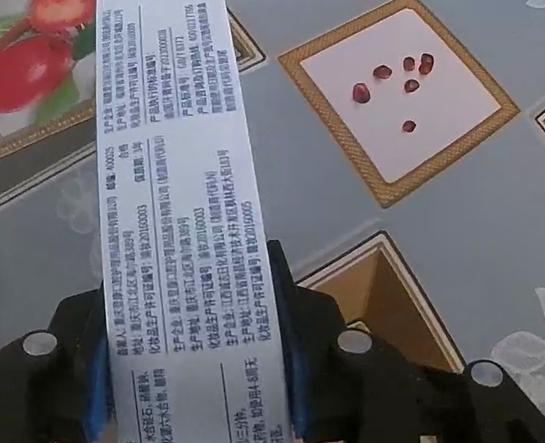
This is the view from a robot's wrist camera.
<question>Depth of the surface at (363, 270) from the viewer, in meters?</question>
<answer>That's 0.139 m.</answer>
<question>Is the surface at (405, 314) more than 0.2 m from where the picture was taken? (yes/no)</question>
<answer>no</answer>
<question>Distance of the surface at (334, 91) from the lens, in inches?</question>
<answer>The camera is 6.1 in from the surface at (334, 91).</answer>
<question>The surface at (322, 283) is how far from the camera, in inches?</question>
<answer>Around 5.5 in.</answer>
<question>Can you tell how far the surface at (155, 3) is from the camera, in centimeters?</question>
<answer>Close to 10.1 cm.</answer>
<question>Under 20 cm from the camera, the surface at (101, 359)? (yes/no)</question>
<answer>yes</answer>
